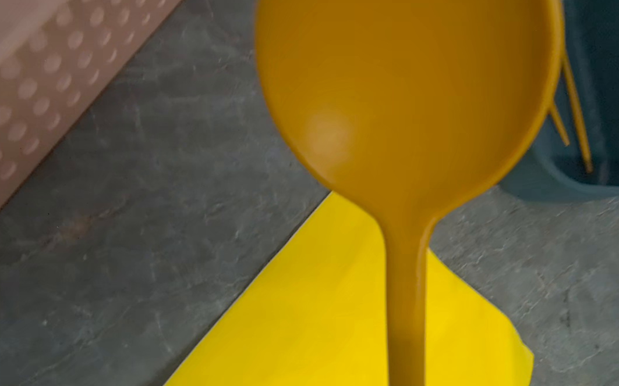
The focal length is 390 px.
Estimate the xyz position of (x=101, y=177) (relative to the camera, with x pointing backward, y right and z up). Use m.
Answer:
(-0.256, -0.112, 0.006)

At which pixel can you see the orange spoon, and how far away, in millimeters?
(409, 42), 60 millimeters

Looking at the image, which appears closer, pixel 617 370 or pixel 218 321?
pixel 218 321

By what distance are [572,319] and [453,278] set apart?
0.121 m

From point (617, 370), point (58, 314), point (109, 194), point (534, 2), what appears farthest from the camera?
point (617, 370)

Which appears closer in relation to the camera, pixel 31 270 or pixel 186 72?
pixel 31 270

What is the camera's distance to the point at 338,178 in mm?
68

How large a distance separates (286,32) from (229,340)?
0.205 meters

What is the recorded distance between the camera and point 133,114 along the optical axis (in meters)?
0.270

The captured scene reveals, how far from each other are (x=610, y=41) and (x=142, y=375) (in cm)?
45.1

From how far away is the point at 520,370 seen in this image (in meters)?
0.255

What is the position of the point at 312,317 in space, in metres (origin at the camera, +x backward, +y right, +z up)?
(-0.248, 0.004, -0.074)

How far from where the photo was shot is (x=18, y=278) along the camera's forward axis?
0.771ft

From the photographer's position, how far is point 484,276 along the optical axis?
28.0 cm

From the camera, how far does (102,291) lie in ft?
0.783

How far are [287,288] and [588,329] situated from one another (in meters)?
0.256

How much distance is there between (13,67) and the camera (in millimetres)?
192

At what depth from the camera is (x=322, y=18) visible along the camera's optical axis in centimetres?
6.3
